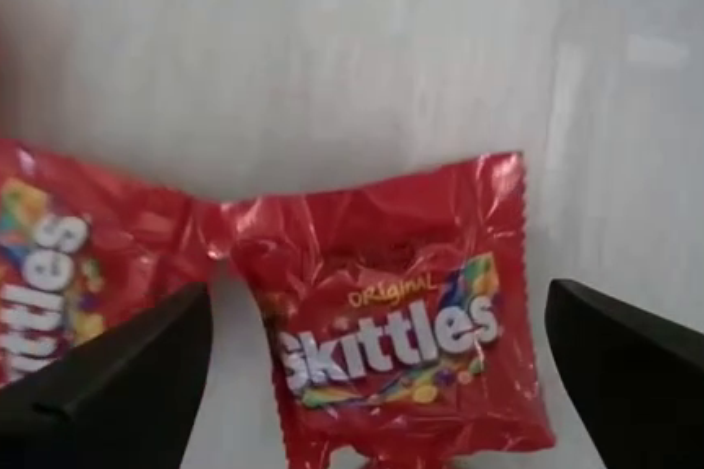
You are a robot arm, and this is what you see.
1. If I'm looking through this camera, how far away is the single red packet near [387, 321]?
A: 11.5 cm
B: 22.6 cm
A
